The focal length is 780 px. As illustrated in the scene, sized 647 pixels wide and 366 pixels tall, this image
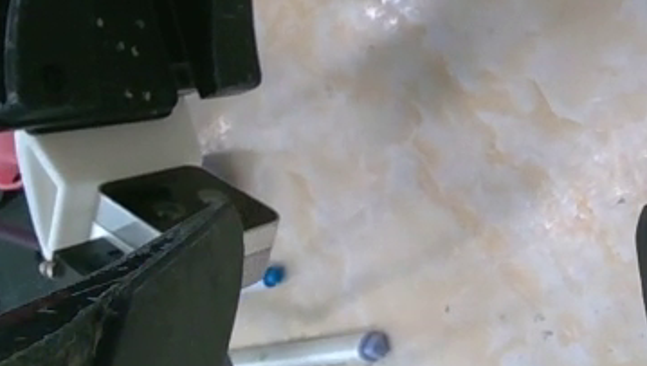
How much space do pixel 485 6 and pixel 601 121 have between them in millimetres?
68

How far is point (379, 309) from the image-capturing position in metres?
0.352

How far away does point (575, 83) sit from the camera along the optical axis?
0.287m

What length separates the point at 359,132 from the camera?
352 millimetres

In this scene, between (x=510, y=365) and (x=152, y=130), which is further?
(x=510, y=365)

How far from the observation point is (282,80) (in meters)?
0.377

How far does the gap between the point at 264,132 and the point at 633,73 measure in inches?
7.19

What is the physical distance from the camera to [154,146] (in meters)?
0.251

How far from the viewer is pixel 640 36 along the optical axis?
0.269 metres

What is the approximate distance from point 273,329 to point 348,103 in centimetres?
11.7

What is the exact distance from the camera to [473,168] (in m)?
0.317

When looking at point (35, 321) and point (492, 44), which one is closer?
point (35, 321)

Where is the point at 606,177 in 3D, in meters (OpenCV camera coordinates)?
(0.107, -0.002, 0.282)

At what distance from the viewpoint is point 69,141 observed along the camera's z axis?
23.4cm

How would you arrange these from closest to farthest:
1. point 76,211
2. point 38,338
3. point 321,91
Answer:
point 38,338 → point 76,211 → point 321,91

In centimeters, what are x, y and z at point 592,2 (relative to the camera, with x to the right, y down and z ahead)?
(10.2, -6.8, 28.0)

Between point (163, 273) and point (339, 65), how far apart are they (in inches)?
9.95

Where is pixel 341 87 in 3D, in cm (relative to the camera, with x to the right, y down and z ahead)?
(0.9, -4.4, 35.6)

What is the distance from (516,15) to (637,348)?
13.6 centimetres

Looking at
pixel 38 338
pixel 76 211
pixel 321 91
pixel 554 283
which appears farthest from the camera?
pixel 321 91

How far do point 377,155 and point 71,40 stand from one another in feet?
0.544

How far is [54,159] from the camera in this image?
231 mm

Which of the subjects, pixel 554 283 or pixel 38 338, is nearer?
pixel 38 338
